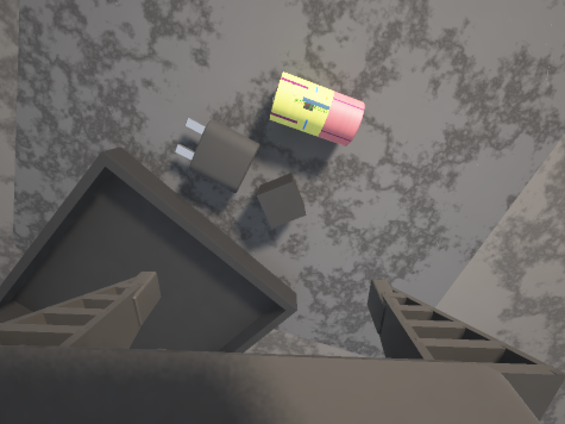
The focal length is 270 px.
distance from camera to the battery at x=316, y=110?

18.2 cm

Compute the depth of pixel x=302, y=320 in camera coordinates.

29.0 cm

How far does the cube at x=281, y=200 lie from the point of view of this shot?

20.9 cm

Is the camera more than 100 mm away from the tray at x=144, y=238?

Yep

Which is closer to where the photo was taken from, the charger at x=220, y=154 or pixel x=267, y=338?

The charger at x=220, y=154

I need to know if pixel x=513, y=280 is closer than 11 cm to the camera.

Nope

